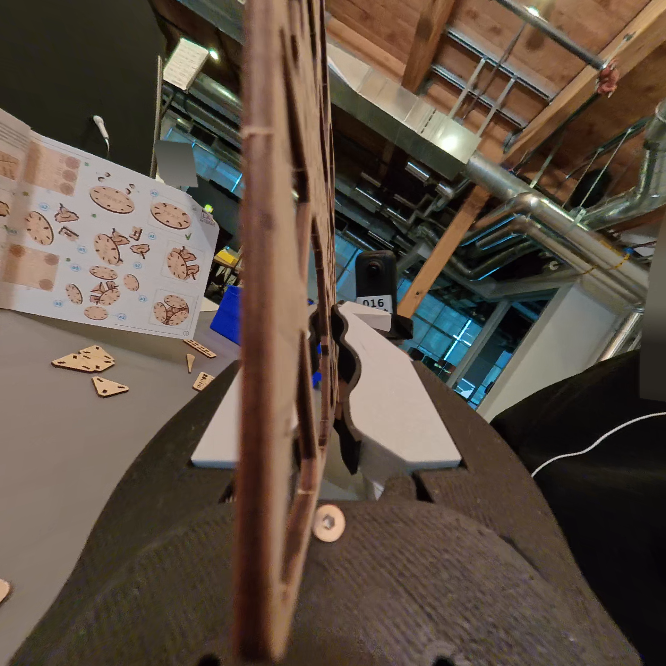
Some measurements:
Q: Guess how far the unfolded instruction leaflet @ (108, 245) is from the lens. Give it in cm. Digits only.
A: 29.5
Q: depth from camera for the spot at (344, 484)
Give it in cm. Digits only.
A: 33.9
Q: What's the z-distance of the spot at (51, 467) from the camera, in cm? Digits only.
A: 16.6
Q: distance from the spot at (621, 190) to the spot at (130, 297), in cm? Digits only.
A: 399.9
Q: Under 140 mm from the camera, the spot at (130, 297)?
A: no
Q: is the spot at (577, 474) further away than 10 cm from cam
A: yes
